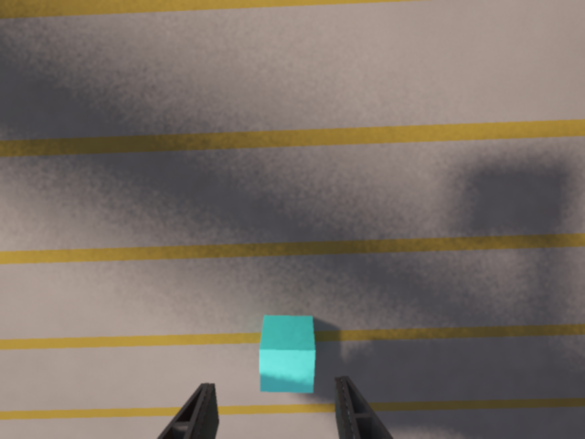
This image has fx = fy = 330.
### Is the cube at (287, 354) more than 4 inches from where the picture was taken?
yes

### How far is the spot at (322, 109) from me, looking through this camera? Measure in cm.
Its depth is about 12.3 centimetres.

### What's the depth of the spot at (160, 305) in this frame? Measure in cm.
Looks like 15.4 centimetres.

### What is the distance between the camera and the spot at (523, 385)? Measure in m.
I'd estimate 0.170 metres.

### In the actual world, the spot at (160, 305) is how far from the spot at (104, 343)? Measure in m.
roughly 0.037 metres

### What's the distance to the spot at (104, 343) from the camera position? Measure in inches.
It's roughly 6.4 inches from the lens.

